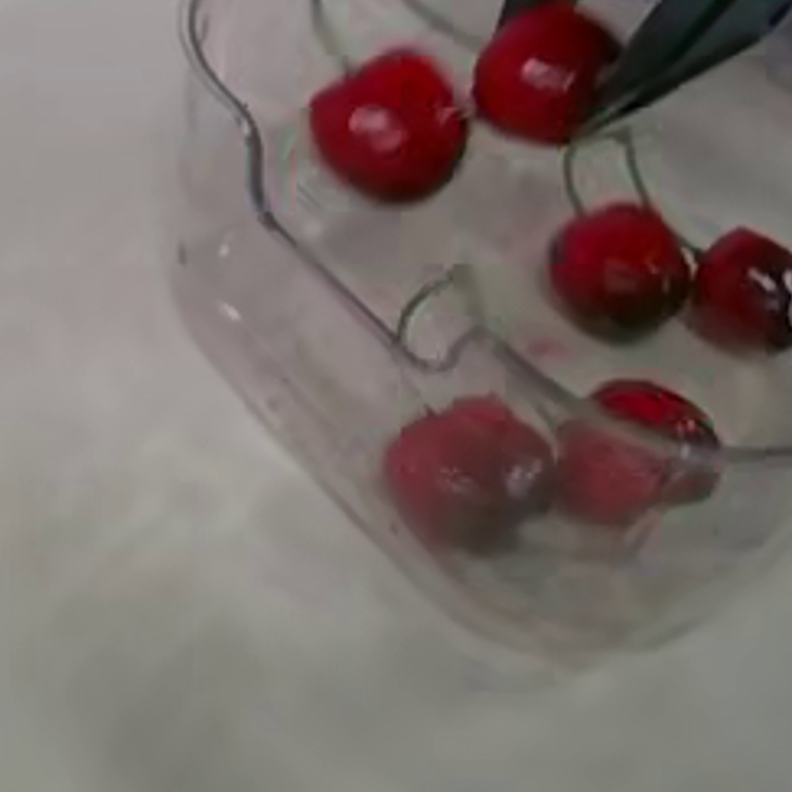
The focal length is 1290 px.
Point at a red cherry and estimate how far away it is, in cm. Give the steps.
Pixel: (386, 122)
Edge pixels: (359, 67), (425, 198)
Size in pixels = √((425 - 359)² + (198 - 67)²) = 147 px
Real size ≈ 3.6 cm
Distance from the camera = focal length · real size / size in pixels = 1290 · 3.6 / 147 = 31.6 cm
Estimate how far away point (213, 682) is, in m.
0.222
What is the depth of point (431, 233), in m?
0.310
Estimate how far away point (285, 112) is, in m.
0.330
